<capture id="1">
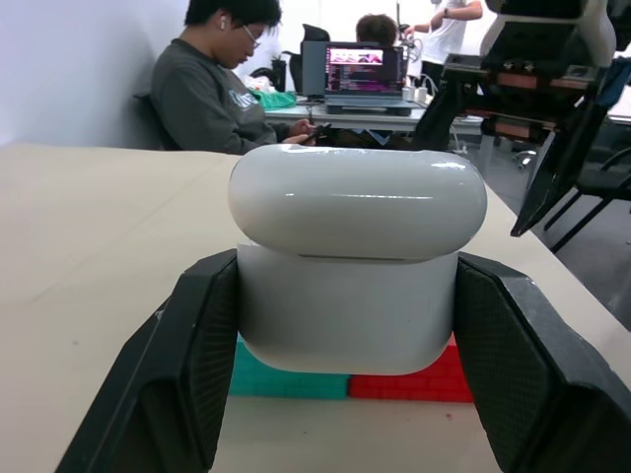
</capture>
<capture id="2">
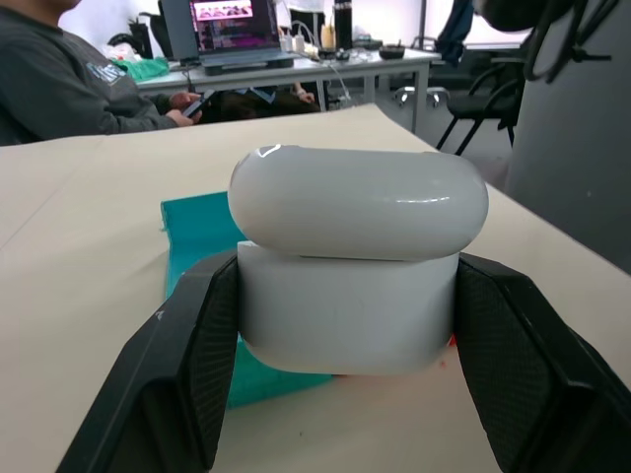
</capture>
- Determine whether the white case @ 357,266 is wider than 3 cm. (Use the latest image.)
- yep
